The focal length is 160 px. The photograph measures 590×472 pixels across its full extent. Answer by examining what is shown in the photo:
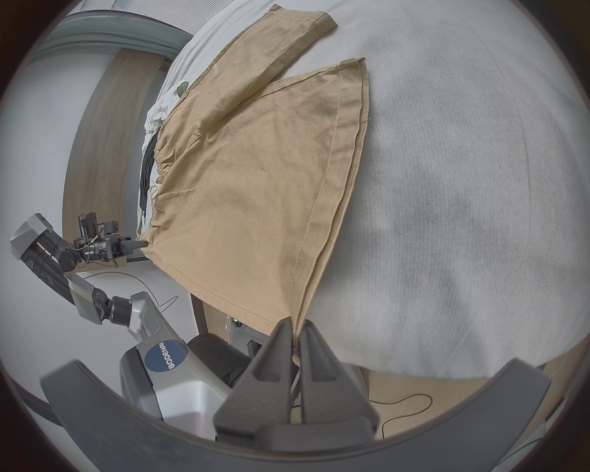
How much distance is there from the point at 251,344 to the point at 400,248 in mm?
522

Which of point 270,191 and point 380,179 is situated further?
point 270,191

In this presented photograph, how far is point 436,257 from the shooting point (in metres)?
0.088

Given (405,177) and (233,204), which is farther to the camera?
(233,204)

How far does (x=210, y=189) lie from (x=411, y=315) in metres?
0.256

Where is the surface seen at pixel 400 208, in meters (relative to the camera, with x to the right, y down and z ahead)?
(0.075, -0.020, 0.099)

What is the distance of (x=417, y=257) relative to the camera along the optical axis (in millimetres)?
96

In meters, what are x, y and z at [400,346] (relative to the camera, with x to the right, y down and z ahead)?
(0.094, 0.096, 0.107)

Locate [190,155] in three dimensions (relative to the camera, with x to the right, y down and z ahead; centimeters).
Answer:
(-16.5, -13.0, 20.8)

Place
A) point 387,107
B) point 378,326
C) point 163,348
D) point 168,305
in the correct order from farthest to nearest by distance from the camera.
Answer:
1. point 168,305
2. point 163,348
3. point 378,326
4. point 387,107

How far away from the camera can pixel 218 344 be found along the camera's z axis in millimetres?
270

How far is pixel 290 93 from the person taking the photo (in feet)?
0.449

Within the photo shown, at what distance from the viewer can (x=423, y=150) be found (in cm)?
8.3

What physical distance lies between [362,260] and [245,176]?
5.72 inches

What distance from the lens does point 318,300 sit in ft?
0.471

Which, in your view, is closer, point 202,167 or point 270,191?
point 270,191

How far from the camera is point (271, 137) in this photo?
0.150m

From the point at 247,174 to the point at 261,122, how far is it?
6.5cm

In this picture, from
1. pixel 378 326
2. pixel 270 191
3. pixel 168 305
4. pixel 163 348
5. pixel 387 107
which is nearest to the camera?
pixel 387 107

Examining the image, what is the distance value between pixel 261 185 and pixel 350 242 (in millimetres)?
101

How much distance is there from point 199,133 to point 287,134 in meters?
0.160

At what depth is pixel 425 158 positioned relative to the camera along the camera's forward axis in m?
0.084

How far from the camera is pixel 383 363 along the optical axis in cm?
11.7
